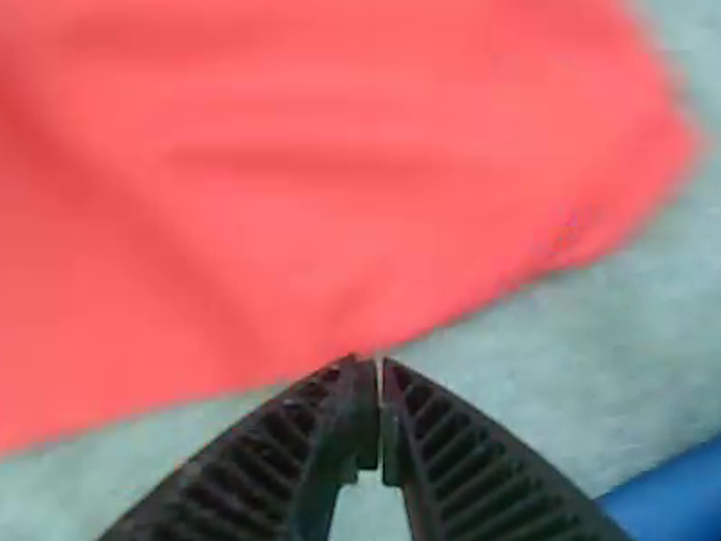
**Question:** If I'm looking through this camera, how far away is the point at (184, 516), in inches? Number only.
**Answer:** 3.8

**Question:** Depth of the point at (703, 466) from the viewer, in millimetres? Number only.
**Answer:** 250

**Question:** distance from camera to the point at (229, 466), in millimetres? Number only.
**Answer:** 105

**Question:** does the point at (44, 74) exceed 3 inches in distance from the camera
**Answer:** yep

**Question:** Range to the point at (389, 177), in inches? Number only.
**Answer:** 9.1

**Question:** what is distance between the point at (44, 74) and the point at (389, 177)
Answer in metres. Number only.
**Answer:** 0.092

